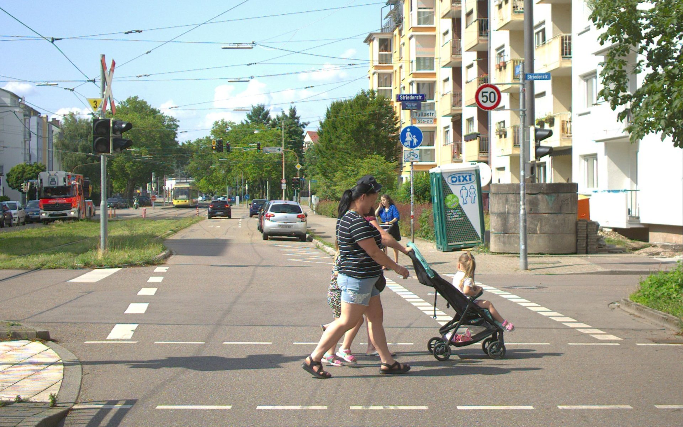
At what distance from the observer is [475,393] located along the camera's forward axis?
9.22 m

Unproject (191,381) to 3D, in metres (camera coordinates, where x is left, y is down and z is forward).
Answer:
(1.20, 1.39, 9.87)

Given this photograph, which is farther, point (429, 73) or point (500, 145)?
point (429, 73)

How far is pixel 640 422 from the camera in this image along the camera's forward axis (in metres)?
8.02

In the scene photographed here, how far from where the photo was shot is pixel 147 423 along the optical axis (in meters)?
7.89

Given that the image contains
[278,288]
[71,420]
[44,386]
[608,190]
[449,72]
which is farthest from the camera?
[449,72]

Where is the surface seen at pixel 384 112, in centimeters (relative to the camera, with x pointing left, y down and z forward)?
(-295, -630, 7996)

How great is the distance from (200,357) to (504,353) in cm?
276

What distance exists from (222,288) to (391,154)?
197 ft

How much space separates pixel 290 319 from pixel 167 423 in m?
7.32

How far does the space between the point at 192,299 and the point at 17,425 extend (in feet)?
34.9

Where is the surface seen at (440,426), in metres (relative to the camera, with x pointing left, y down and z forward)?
(-0.65, 1.39, 7.89)

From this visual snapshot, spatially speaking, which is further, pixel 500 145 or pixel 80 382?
pixel 500 145

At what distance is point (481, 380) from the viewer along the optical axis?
385 inches

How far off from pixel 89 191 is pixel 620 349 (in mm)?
67938

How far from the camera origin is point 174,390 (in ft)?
30.5

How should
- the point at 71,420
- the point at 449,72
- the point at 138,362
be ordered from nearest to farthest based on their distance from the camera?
the point at 71,420, the point at 138,362, the point at 449,72

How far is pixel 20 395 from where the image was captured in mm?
8879

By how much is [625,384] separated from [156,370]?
3916 mm

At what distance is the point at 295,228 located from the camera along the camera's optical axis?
153 feet

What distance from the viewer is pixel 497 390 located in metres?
9.31

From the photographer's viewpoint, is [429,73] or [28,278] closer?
[28,278]

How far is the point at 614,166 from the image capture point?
129 feet
